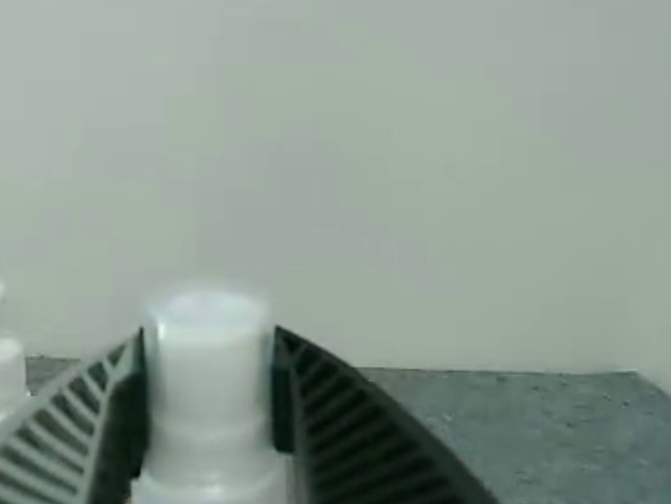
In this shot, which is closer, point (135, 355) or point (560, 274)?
point (135, 355)

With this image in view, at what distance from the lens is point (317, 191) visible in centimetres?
69.0

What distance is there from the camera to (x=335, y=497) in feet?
0.30

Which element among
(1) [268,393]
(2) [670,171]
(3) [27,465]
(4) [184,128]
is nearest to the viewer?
(3) [27,465]

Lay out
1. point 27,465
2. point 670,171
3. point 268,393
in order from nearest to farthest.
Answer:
point 27,465
point 268,393
point 670,171

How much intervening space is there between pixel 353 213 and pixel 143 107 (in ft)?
0.71

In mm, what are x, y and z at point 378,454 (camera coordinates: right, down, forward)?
(5, 24, 98)

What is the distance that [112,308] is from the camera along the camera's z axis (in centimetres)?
65.9

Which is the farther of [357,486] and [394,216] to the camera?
[394,216]

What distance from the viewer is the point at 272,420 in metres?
0.13

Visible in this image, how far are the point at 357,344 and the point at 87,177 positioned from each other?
31.8cm

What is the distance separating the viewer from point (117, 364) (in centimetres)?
11.6

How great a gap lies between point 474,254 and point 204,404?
694 millimetres

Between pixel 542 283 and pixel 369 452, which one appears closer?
pixel 369 452

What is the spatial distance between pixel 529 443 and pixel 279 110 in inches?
15.02

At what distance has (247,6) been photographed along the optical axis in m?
0.58

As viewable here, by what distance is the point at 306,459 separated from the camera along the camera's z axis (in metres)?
0.10

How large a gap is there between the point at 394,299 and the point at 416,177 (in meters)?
0.13

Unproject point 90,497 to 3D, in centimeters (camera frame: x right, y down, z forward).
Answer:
(-2.7, 2.7, 9.0)

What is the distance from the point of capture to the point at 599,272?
0.88 m

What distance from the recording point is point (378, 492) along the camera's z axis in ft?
0.30

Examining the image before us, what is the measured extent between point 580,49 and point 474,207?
0.543 feet

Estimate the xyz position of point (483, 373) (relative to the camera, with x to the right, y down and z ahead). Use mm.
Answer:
(150, 124, 863)
